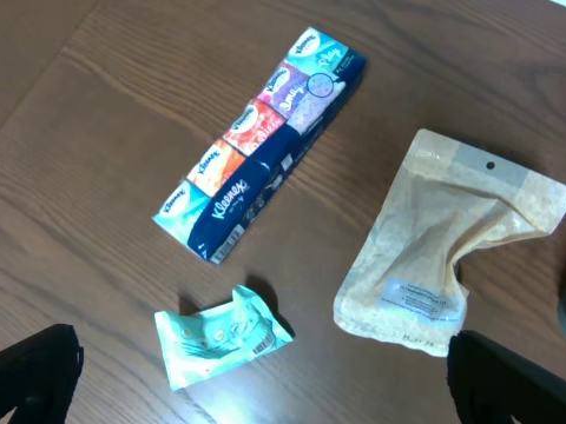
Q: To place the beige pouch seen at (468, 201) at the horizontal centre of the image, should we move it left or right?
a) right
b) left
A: b
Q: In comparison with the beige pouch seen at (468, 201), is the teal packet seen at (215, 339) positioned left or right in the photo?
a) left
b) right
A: a
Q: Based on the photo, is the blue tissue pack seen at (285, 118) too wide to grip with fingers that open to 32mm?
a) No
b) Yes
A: b
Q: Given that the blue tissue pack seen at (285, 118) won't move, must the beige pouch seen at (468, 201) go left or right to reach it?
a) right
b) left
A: b
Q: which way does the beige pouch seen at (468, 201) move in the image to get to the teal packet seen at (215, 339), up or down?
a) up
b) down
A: b
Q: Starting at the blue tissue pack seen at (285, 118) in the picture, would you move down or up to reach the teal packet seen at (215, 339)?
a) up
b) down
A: b
